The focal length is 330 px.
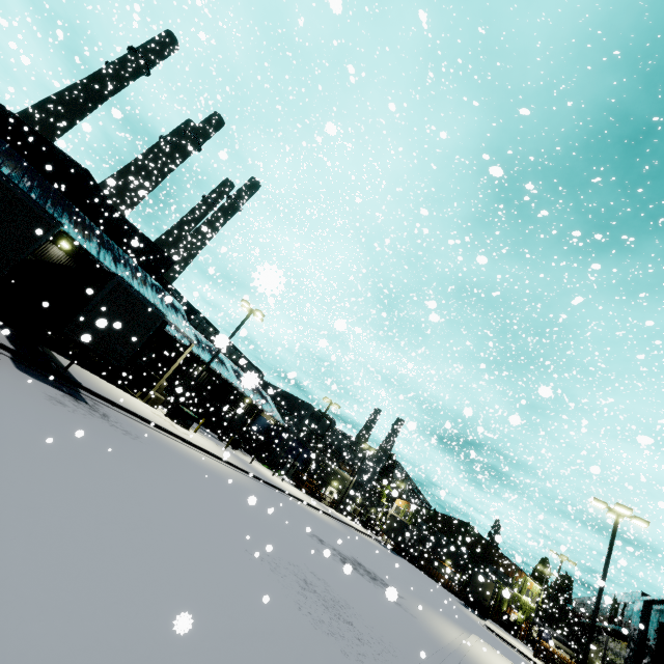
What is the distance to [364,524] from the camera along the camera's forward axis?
52.9 meters

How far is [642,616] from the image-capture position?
10.4 m

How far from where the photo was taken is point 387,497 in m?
78.2

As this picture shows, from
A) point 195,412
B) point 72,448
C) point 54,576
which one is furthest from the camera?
point 195,412

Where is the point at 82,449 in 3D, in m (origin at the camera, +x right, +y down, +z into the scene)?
(-6.31, 2.98, 8.40)

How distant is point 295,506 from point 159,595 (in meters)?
22.0

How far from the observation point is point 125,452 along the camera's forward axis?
1043 centimetres

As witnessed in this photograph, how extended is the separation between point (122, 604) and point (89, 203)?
28.0m

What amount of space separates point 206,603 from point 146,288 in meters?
24.1

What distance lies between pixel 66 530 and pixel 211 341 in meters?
42.1

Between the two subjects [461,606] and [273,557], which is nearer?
[273,557]

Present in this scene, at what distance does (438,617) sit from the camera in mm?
19766

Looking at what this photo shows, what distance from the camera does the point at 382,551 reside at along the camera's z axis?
1494 inches

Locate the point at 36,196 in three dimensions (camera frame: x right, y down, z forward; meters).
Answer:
(-16.59, -7.61, 18.66)

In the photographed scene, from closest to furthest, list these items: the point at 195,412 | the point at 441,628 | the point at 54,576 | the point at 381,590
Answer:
1. the point at 54,576
2. the point at 381,590
3. the point at 441,628
4. the point at 195,412

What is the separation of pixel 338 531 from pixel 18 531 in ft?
92.7

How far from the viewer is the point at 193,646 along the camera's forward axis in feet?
14.5

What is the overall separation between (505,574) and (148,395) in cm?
5851

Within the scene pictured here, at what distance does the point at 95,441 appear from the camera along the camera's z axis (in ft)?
31.7

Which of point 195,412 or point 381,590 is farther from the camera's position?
point 195,412

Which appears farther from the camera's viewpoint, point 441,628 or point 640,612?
point 441,628

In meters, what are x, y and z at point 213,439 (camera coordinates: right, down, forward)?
(-11.22, 10.14, 31.34)

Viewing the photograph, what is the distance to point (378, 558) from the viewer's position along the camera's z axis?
2838cm
